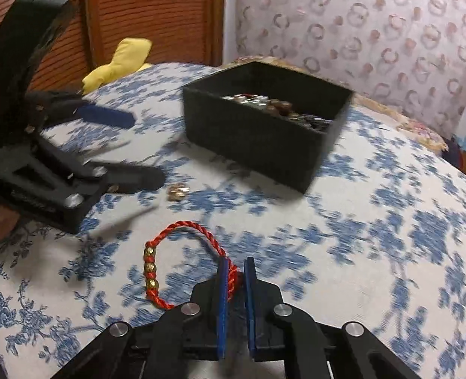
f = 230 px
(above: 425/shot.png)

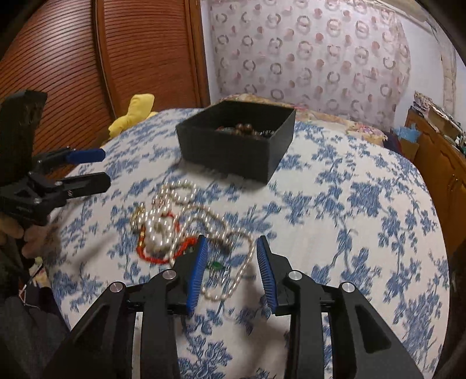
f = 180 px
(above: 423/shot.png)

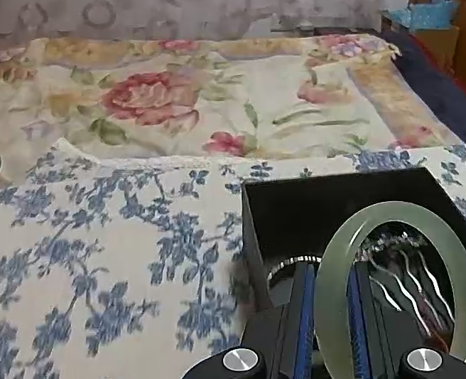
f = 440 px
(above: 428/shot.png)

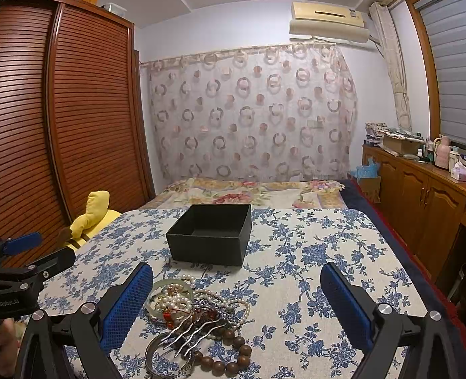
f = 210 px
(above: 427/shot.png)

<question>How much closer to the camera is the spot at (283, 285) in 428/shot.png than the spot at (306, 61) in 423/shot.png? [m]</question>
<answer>1.109 meters</answer>
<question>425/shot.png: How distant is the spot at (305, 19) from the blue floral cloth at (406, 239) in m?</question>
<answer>roughly 2.084 meters</answer>
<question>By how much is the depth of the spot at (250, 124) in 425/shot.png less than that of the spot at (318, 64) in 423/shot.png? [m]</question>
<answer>1.180 meters</answer>
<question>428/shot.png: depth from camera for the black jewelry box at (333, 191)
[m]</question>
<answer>roughly 0.276 meters</answer>
